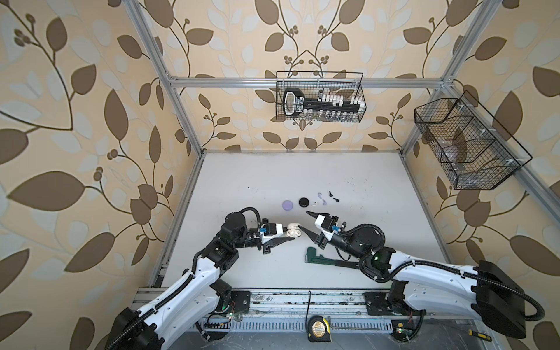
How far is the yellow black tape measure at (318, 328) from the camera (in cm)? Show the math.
Physical span ≈ 7.3 cm
Edges: (307, 328), (330, 328)
Span in pixels = 330 − 307 = 23 px
Focal length ≈ 210 px
Depth = focal length × physical span / span in pixels = 210 × 7.3 / 23 = 66.7 cm
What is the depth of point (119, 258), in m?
0.705
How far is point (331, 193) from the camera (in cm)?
104.3
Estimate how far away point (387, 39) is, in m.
0.817
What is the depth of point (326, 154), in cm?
121.8
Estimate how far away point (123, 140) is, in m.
0.712
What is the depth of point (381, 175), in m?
1.130
